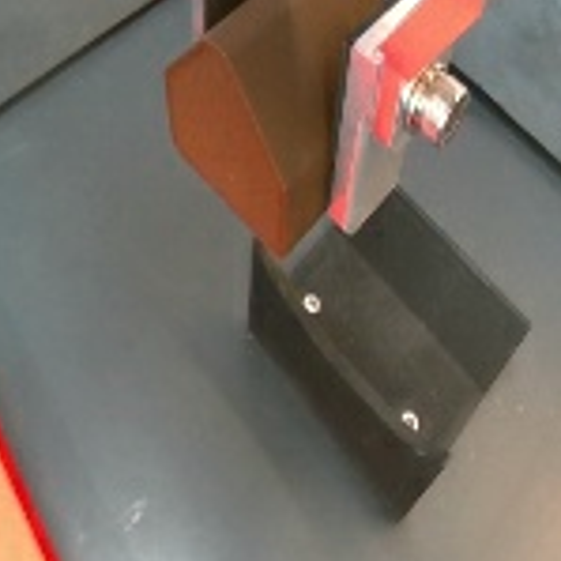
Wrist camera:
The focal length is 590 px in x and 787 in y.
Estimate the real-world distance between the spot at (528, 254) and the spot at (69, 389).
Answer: ~297 millimeters
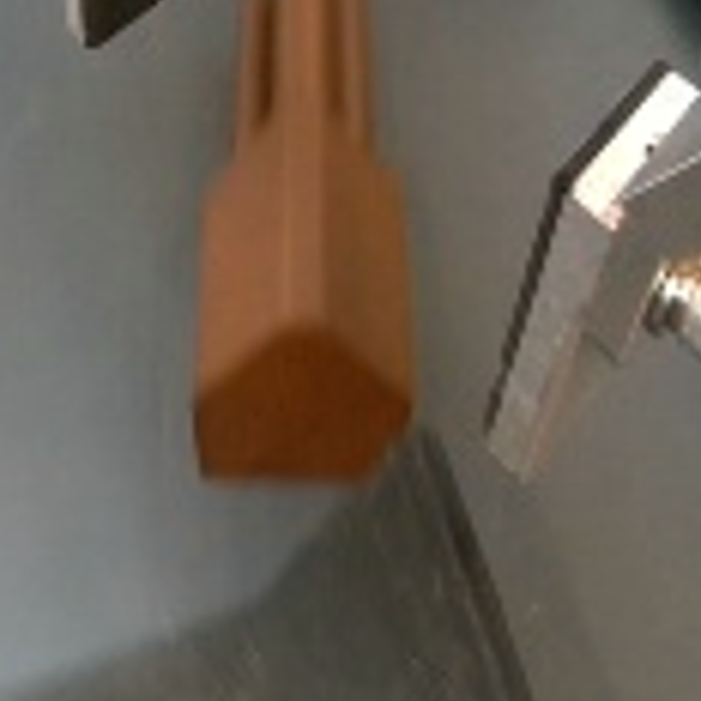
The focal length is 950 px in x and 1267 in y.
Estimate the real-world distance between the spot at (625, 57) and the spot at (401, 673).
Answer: ~153 millimeters
